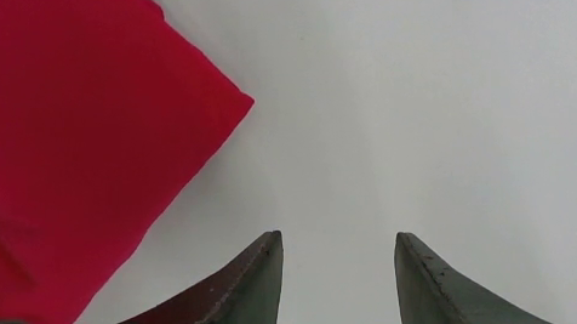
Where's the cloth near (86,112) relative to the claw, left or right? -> The answer is left.
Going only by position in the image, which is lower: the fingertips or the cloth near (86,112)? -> The fingertips are lower in the image.
